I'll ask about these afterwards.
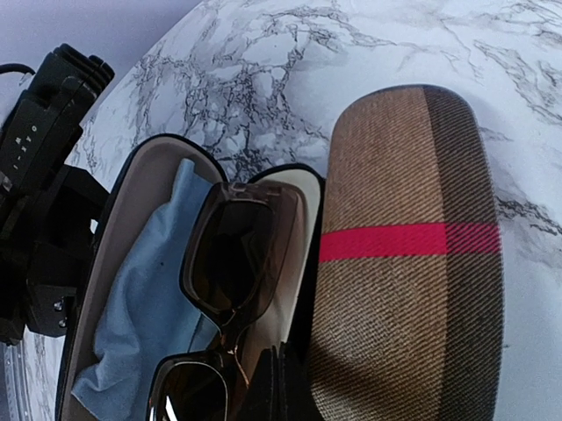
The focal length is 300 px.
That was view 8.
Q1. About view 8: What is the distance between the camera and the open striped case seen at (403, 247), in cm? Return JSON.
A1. {"answer_cm": 8.1}

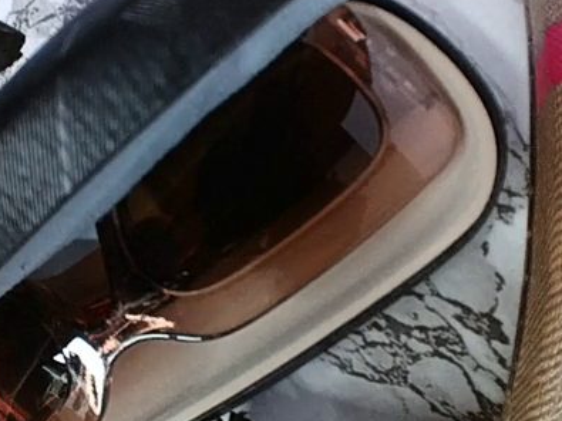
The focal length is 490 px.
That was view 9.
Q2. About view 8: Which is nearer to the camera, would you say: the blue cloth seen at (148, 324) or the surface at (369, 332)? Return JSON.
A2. {"answer": "surface at (369, 332)"}

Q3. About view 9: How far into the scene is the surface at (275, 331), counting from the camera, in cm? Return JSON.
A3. {"answer_cm": 8.3}

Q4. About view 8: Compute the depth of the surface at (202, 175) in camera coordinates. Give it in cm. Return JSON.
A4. {"answer_cm": 14.0}

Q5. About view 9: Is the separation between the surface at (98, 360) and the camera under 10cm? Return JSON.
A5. {"answer": true}

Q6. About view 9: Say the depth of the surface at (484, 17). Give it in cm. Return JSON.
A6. {"answer_cm": 10.0}

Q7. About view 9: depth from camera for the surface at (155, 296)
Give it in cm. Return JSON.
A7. {"answer_cm": 8.4}

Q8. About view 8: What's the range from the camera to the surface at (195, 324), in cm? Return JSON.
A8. {"answer_cm": 13.1}

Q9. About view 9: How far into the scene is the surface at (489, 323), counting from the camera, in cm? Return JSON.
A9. {"answer_cm": 8.6}

